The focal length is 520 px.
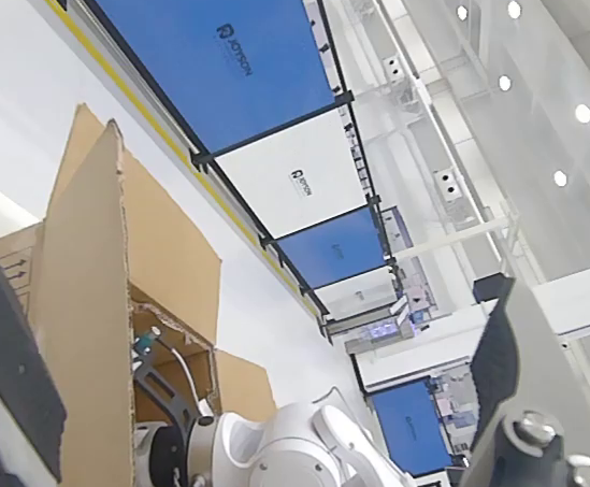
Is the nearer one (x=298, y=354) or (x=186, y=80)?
(x=186, y=80)

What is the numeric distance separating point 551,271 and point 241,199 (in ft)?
15.66

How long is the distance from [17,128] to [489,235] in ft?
21.27

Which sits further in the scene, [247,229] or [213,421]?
[247,229]

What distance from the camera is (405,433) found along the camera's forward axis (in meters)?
6.06

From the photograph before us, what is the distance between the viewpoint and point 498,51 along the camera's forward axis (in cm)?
754.2

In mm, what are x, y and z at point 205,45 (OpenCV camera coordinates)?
(-475, -1059, 2737)

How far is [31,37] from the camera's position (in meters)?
1.97

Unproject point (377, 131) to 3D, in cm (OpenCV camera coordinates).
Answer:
(117.7, -159.5, 752.2)

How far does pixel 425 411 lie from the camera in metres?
6.10

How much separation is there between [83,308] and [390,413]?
636.9 cm

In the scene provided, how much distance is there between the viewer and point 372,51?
7.67 metres

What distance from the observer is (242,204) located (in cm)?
392.5

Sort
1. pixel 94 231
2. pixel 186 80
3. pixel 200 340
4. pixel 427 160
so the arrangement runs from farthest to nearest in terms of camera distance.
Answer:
pixel 427 160 > pixel 186 80 > pixel 200 340 > pixel 94 231

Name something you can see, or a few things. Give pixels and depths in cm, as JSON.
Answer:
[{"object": "box", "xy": [90, 338], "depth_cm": 25.1}]

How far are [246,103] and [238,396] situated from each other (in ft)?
8.98

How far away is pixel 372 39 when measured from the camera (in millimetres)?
7724

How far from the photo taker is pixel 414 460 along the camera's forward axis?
5.93m
